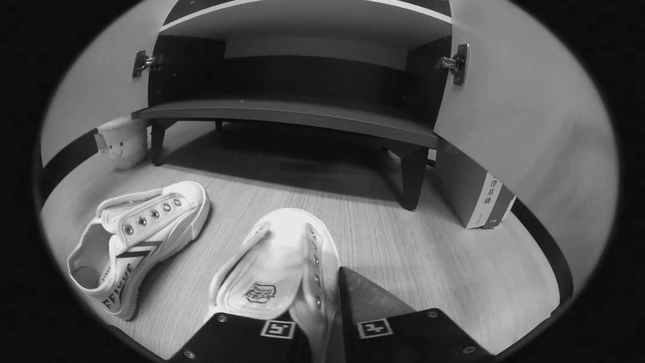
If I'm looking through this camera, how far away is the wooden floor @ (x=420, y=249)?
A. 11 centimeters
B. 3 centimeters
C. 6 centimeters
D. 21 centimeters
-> D. 21 centimeters
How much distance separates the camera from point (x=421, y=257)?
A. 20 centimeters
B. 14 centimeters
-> A. 20 centimeters
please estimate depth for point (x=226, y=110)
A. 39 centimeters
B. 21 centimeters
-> B. 21 centimeters
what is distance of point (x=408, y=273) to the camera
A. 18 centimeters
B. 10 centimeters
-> A. 18 centimeters
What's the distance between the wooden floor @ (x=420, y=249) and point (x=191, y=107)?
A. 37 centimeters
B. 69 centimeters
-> A. 37 centimeters
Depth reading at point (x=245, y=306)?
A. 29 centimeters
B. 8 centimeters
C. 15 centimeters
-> B. 8 centimeters
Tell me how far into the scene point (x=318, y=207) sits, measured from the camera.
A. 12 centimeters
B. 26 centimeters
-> B. 26 centimeters
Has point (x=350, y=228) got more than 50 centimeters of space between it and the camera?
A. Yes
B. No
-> B. No
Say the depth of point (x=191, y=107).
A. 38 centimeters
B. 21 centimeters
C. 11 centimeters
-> B. 21 centimeters
